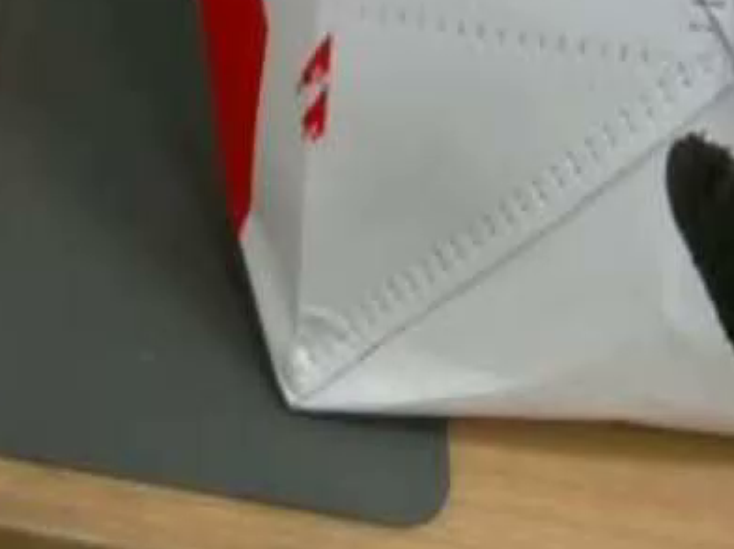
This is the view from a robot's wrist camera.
Point 99,273 — depth? No need to be exact.

301 mm

In this picture, how far from the camera is point 592,187? No need to be exact.

244 mm

between point 256,310 and point 432,241 which is further from camera

point 256,310

Please tell me the depth of point 456,516 as seen from the camera. No need to be exact.

265 mm

From this vantage point, how far off is point 581,348? No need to be exact.

265 mm

please estimate depth for point 225,137
No need to be exact.

284 mm

